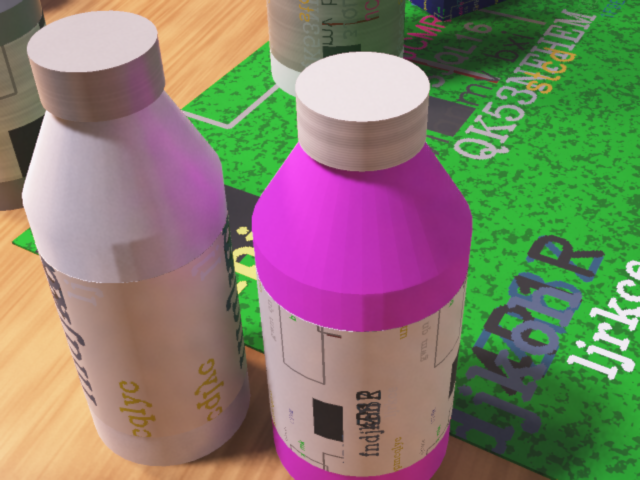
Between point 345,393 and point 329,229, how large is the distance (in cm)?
4.9

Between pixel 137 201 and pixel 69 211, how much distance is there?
0.055ft

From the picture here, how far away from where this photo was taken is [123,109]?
0.198 m

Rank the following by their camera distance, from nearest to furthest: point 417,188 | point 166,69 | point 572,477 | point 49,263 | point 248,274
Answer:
1. point 417,188
2. point 49,263
3. point 572,477
4. point 248,274
5. point 166,69

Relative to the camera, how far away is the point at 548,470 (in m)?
0.260

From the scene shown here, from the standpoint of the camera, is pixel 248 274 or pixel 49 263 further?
pixel 248 274

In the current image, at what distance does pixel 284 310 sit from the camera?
0.692ft

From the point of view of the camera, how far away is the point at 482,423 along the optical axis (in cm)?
27.4

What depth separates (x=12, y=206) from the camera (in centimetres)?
36.6

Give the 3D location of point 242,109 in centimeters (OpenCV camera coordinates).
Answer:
(-3.8, -6.4, 42.0)

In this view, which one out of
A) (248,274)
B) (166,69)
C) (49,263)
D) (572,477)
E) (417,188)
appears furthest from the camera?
(166,69)

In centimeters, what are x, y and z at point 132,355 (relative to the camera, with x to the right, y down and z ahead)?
(-5.1, 3.1, 23.3)

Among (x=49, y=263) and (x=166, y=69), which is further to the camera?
(x=166, y=69)

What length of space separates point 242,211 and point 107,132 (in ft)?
0.527

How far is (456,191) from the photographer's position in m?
0.212

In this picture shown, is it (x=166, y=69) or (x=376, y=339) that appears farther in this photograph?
(x=166, y=69)

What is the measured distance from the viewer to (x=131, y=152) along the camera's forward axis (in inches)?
8.00

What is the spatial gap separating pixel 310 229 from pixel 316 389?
0.159 feet

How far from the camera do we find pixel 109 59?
0.633 feet

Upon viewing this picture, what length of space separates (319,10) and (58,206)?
21.6 centimetres

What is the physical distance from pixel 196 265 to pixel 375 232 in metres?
0.054

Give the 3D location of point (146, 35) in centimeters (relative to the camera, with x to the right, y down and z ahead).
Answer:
(-4.1, -4.8, 20.1)

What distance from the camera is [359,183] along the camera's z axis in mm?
192
